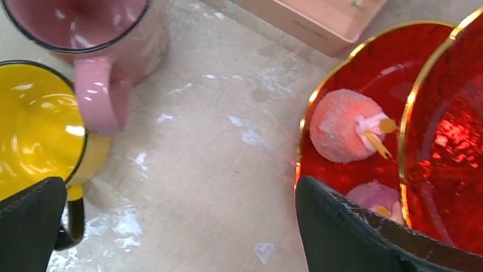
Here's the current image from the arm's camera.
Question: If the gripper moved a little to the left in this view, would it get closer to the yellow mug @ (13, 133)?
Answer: Yes

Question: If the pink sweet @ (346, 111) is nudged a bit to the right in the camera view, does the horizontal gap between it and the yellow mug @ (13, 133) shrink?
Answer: No

